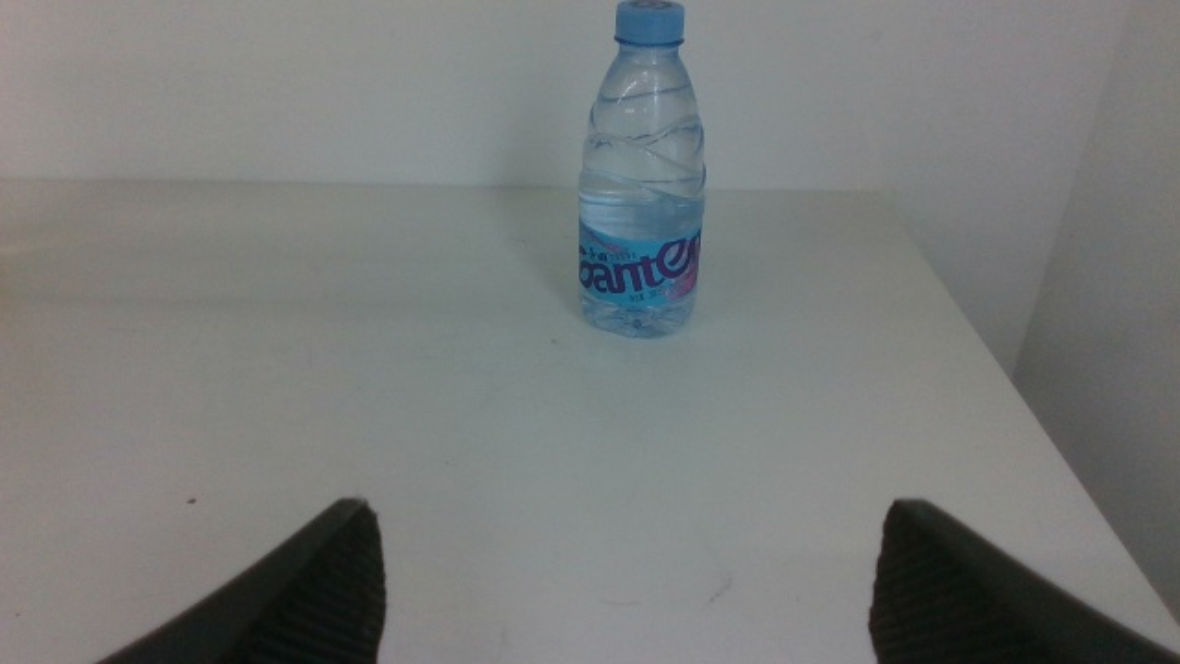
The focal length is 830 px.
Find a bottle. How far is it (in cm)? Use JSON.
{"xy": [640, 183], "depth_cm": 41.0}
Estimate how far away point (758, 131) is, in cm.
62.0
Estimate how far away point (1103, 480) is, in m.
0.596
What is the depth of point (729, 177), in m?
0.641
